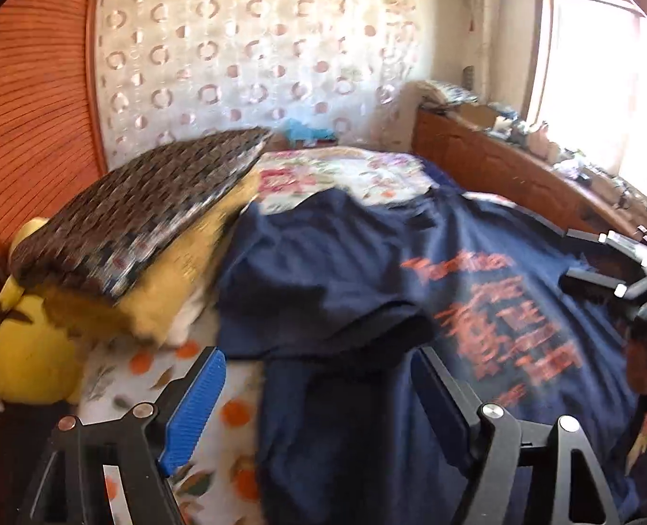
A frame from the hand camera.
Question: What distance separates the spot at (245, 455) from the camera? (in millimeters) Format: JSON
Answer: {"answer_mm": 143}

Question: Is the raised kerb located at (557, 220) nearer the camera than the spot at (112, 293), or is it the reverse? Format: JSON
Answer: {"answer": null}

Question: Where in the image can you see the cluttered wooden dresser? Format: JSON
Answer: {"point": [515, 168]}

